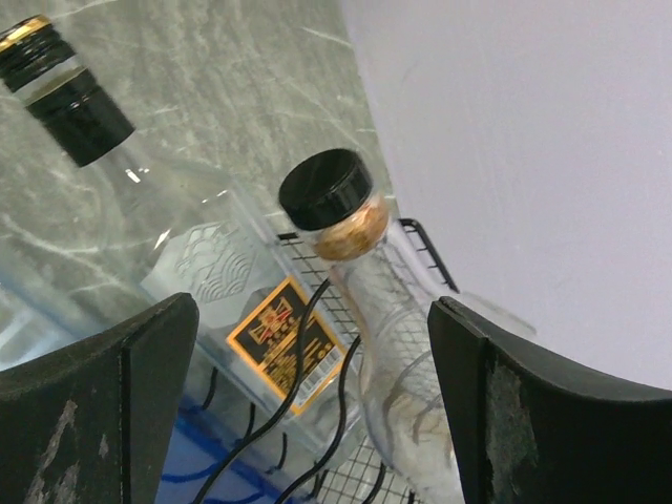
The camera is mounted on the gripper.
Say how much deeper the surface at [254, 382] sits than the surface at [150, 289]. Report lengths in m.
0.038 meters
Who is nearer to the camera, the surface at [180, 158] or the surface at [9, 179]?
The surface at [9, 179]
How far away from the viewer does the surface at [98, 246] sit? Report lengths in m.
0.242 meters
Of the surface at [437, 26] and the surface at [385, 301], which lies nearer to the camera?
The surface at [385, 301]
